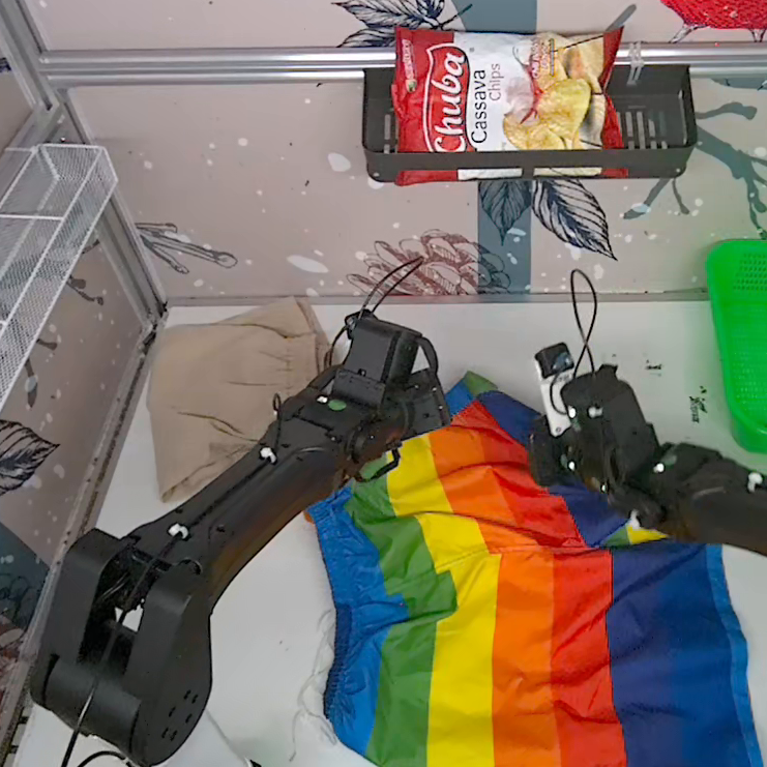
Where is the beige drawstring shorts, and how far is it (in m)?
(235, 364), 1.113 m
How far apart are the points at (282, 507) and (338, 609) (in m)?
0.350
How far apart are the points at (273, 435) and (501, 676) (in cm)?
42.2
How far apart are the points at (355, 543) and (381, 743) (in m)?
0.229
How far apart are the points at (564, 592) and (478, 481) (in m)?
0.174
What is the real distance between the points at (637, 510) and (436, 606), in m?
0.328
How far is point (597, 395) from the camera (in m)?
0.693
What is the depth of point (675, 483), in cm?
65.0
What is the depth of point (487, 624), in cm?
87.0
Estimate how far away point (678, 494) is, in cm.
63.6
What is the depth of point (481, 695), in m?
0.824
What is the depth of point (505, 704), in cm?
82.4
